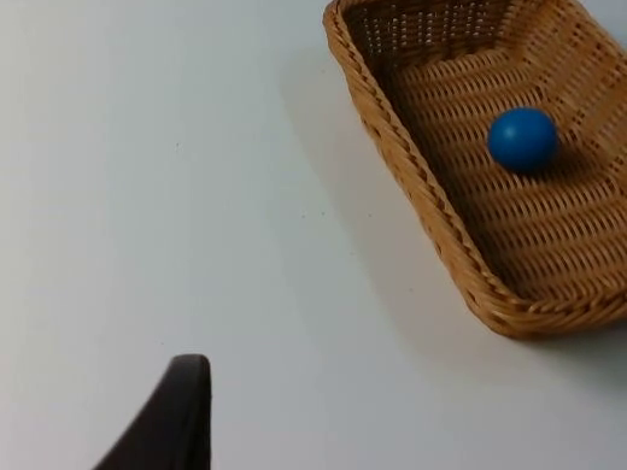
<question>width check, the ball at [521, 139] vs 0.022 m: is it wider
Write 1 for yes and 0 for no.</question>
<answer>1</answer>
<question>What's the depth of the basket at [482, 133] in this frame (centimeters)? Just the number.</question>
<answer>55.0</answer>
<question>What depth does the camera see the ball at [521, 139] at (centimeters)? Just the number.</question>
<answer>50.0</answer>
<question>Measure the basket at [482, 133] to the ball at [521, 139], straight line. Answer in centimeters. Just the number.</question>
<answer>5.2</answer>
